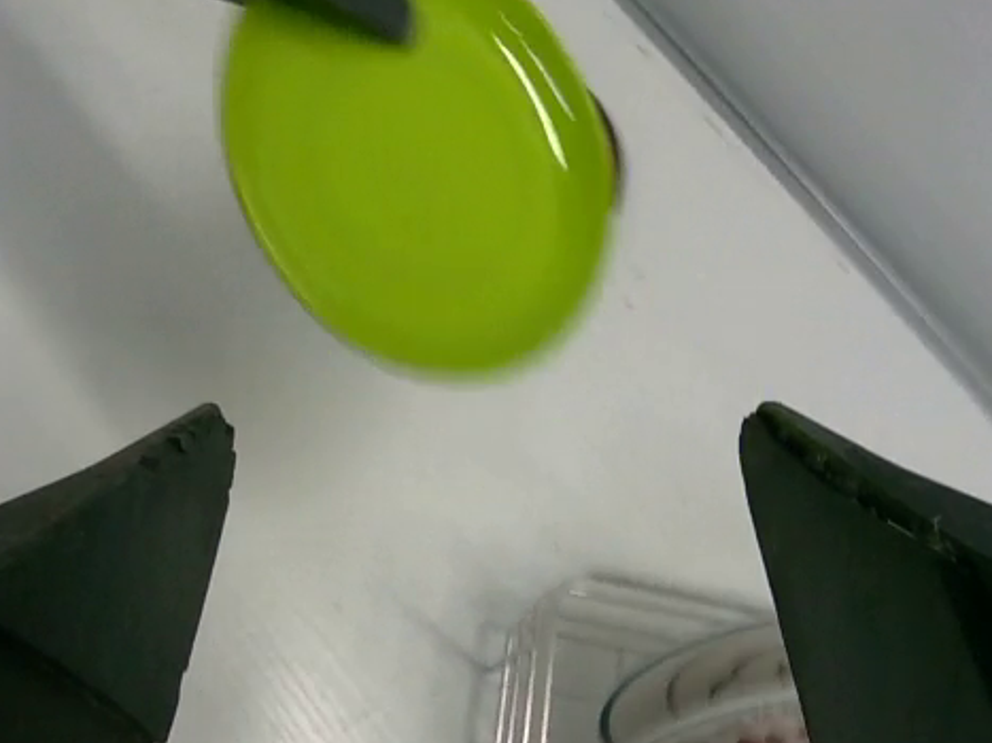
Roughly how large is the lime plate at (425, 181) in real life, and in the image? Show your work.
Actual size ≈ 11.5 cm
Edges: (359, 34), (517, 359)
Size in the image = √((517 − 359)² + (359 − 34)²) = 361 px
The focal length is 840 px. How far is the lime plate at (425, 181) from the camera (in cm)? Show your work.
Depth = focal length × actual size ÷ size in the image = 840 × 11.5 ÷ 361 = 26.8 cm
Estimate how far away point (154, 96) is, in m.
0.481
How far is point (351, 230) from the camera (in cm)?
25.8
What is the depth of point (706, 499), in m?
0.512
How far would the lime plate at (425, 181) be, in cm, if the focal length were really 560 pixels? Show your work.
Depth = focal length × actual size ÷ size in the image = 560 × 11.5 ÷ 361 = 17.8 cm
